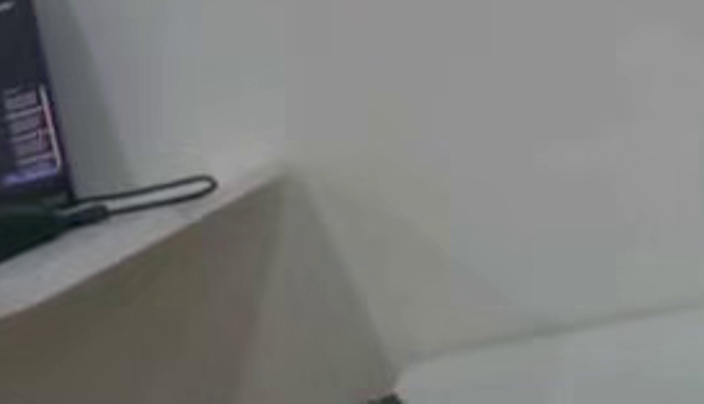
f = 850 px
Q: does pixel column 412, row 138 sit further than 34cm away from the lens
(Y/N)
A: Y
Q: If I'm looking through this camera, how far away is pixel column 218, row 371? [centimeters]
A: about 85.0cm
Q: How far does pixel column 122, row 60 lie from the point of view of this shot? [centimeters]
A: about 81.1cm
Q: Now find how far pixel column 270, row 296 is from pixel column 420, row 211. [centimeters]
A: about 16.8cm
Q: Depth reading at pixel column 198, row 273? [centimeters]
A: about 83.3cm
Q: Camera distance of pixel column 270, row 296? [centimeters]
A: about 81.4cm
Q: How far away from the viewer does pixel column 358, row 205 sit? [centimeters]
A: about 76.4cm
Q: Compute the depth of pixel column 420, row 211 in camera coordinates. [centimeters]
A: about 74.6cm
